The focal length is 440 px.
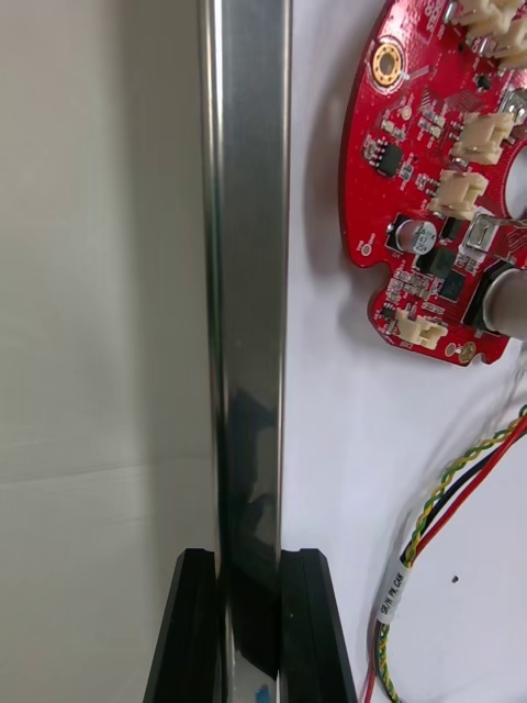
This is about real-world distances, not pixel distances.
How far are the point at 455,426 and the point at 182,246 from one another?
0.361 ft

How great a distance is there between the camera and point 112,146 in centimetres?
9.5

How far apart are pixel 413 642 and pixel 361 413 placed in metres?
0.123

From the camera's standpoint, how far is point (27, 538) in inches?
4.70

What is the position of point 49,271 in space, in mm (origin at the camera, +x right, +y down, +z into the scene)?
(-47, -18, 100)

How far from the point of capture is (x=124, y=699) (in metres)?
0.148

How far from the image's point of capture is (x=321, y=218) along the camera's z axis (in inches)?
4.43

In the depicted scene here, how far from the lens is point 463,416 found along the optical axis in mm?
149

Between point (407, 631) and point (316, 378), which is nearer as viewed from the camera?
point (316, 378)

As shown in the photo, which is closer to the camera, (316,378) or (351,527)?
(316,378)

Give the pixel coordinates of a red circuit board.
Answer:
(427, 197)

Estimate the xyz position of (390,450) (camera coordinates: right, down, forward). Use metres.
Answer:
(0.046, 0.033, 0.145)

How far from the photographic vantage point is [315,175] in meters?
0.108

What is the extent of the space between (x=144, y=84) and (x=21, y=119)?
2.7 centimetres

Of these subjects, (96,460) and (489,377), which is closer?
(96,460)

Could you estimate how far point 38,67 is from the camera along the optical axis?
0.087 m

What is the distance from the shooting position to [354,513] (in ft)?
0.493

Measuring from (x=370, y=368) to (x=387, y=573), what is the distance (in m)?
0.085
